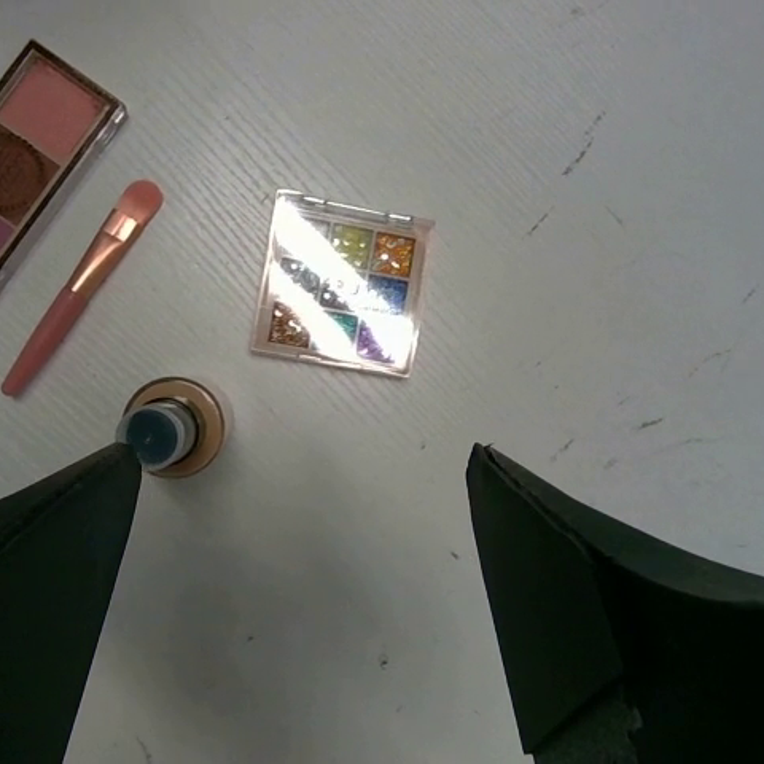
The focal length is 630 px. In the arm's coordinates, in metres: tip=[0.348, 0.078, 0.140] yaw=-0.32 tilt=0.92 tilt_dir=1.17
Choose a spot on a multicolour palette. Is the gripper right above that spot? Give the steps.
Multicolour palette: at (344, 271)
Where the gripper would land: (284, 436)
Gap right in the picture ≈ 0.025 m
Gap up in the picture ≈ 0.073 m
Picture right, in the arm's axes = (cos(yaw), sin(yaw)) = (cos(-0.32), sin(-0.32)) = (0.949, -0.315)
Picture up, in the arm's axes = (-sin(yaw), cos(yaw)) = (0.315, 0.949)
Move = gap right × picture right + gap up × picture up = 0.025 × (0.949, -0.315) + 0.073 × (0.315, 0.949) = (0.047, 0.061) m
Goal = tip + move = (0.348, 0.078) + (0.047, 0.061) = (0.395, 0.139) m
Distance to move = √(0.047² + 0.061²) = 0.077 m
Lined up (within 0.02 m)? 0.077 ≥ 0.02, so no
